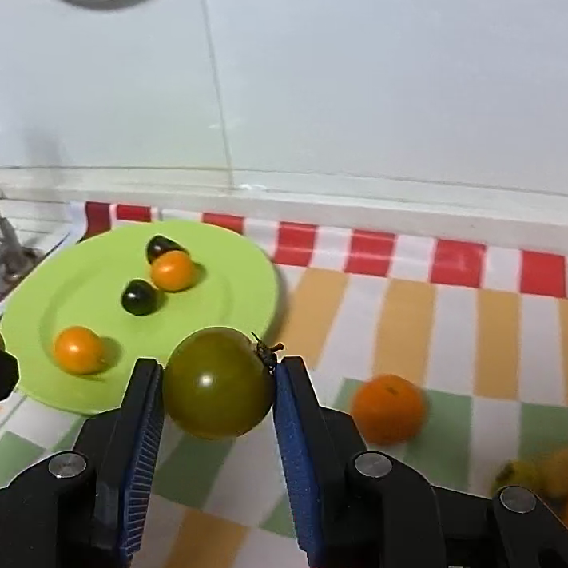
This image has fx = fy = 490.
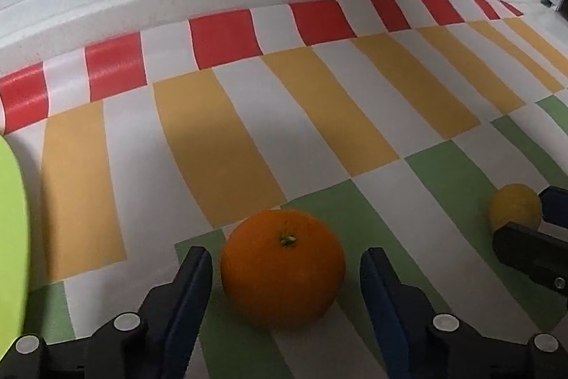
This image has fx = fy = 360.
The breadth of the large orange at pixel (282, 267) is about 4.1 cm.
